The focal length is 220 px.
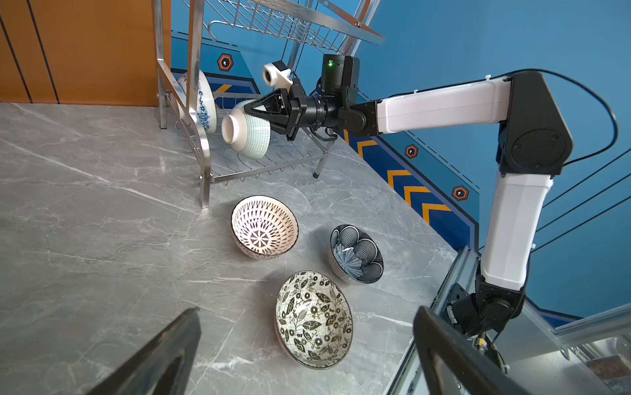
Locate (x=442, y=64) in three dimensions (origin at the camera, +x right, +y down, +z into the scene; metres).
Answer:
(0.397, -0.358, 0.653)

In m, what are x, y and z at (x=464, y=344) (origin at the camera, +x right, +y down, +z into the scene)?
(0.052, 0.047, 0.073)

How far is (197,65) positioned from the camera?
0.950ft

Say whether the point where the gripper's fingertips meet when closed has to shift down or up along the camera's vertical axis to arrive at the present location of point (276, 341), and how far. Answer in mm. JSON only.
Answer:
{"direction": "down", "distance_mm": 142}

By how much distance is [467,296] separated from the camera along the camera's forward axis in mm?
453

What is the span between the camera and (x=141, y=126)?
0.467 metres

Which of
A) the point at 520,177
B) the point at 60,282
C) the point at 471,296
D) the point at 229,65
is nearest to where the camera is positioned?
the point at 60,282

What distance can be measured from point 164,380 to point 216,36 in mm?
663

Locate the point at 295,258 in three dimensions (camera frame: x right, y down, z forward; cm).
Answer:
(-2.5, 11.1, 41.0)

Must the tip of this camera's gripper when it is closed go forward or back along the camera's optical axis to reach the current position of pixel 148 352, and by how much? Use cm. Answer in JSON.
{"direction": "back", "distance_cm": 2.8}

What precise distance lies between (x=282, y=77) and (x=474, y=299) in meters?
0.555

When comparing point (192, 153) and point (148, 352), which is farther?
point (192, 153)

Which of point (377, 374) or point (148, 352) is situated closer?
point (148, 352)

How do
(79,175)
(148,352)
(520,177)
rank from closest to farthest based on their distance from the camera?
(148,352) < (520,177) < (79,175)

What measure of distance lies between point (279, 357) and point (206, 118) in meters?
0.393

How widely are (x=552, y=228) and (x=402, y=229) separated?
14.81 inches

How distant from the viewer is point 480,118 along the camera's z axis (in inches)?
12.89

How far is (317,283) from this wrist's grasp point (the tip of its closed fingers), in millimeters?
266

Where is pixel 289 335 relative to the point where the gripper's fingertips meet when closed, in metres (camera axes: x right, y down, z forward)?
(-0.027, 0.136, 0.215)

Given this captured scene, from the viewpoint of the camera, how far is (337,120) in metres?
0.449

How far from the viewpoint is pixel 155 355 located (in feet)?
0.217

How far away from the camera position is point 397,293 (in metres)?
0.457

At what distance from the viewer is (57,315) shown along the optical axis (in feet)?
0.779

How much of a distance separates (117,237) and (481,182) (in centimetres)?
85.4

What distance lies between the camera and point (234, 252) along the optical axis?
0.369 m

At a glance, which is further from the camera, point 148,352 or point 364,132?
point 364,132

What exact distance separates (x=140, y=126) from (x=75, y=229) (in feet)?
0.816
